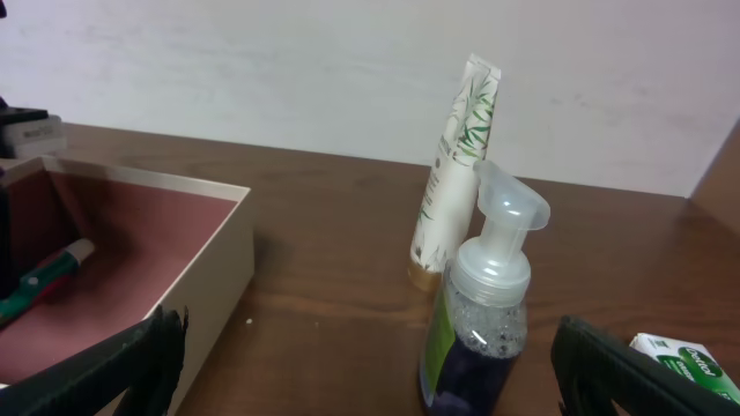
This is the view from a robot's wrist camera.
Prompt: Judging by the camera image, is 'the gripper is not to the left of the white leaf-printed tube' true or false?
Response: false

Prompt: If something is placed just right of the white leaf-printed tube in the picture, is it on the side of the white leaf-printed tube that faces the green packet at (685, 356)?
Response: yes

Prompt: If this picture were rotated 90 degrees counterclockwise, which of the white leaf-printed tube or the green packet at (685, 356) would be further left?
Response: the white leaf-printed tube

